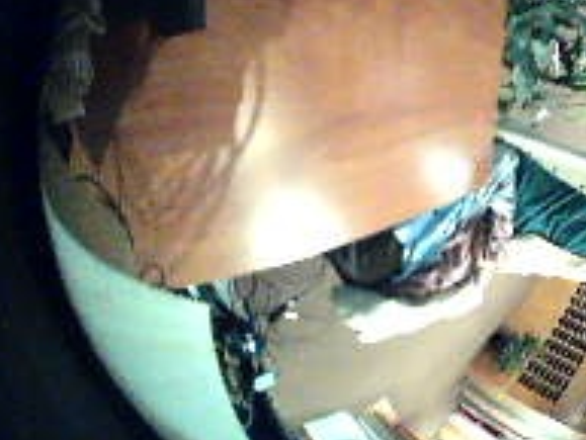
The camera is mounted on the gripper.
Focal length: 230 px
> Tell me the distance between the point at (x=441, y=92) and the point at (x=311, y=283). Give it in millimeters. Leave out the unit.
1196
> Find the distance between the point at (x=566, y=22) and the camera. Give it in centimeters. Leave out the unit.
14.0
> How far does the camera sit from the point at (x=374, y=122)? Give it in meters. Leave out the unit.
0.166
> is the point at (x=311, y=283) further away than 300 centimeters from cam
no
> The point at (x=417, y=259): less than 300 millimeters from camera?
no
